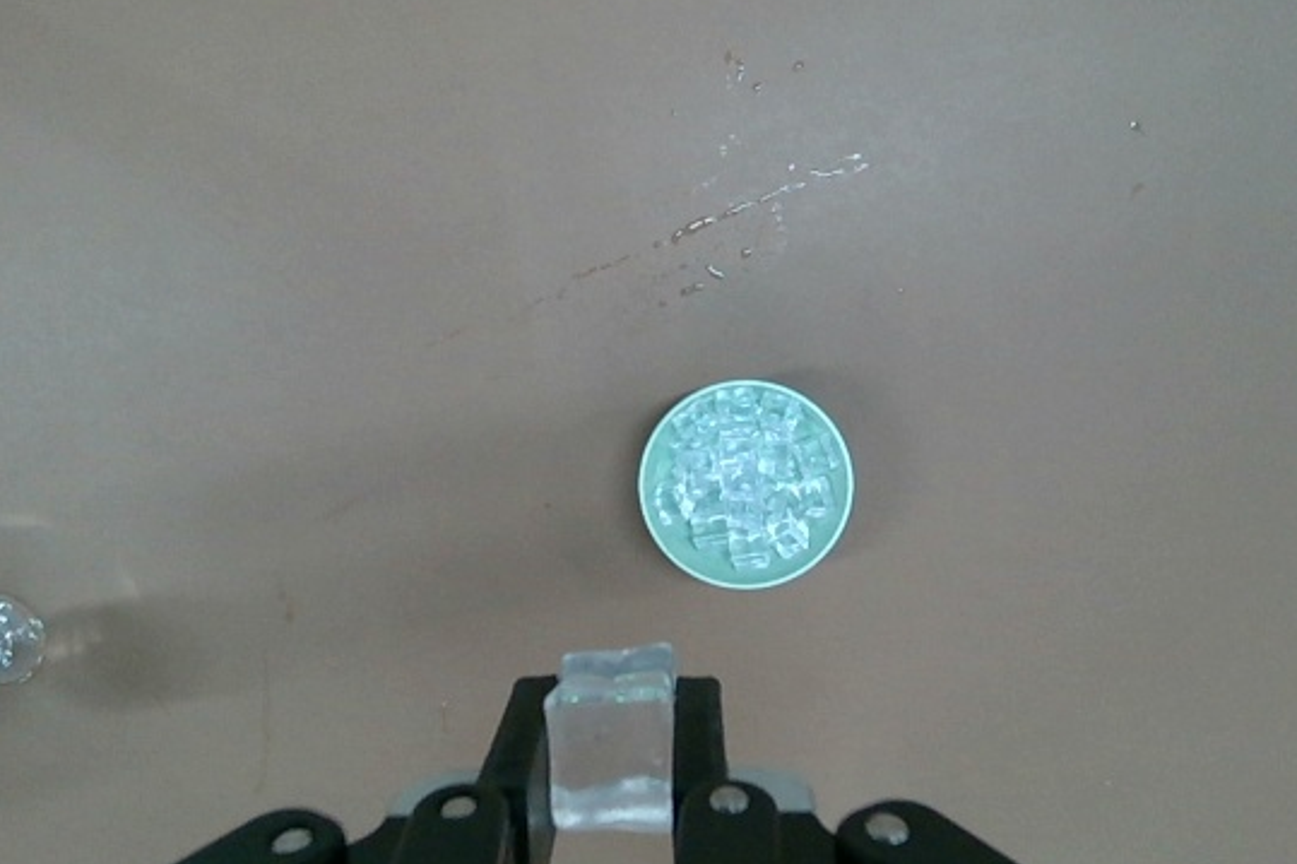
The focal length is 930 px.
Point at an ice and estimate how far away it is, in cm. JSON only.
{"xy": [609, 711], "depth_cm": 13.9}
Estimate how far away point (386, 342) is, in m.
0.635
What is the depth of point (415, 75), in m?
0.610
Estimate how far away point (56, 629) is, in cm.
67.3
